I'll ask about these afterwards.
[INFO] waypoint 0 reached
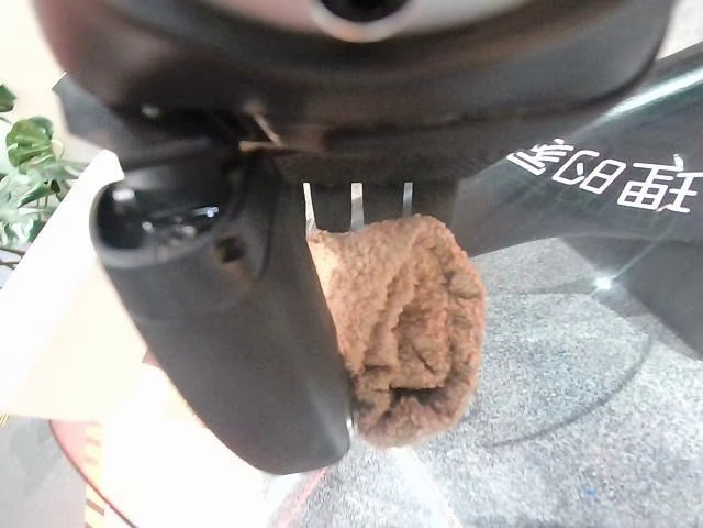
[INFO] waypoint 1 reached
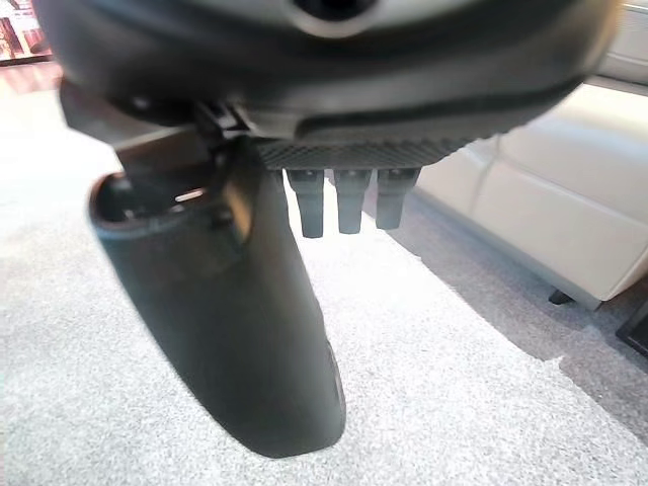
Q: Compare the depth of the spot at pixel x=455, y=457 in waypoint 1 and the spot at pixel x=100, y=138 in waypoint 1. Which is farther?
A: The spot at pixel x=455, y=457 in waypoint 1
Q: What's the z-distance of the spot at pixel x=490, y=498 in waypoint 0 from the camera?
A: 39.5 cm
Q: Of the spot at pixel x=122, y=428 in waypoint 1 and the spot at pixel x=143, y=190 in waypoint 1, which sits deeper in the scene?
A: The spot at pixel x=122, y=428 in waypoint 1
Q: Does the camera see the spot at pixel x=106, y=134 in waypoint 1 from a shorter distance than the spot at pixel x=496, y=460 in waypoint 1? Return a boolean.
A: True
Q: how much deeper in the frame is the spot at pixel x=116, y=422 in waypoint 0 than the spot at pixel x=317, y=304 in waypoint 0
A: 19.7 cm
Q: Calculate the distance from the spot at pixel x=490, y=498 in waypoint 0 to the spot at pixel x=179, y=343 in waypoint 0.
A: 46.1 cm
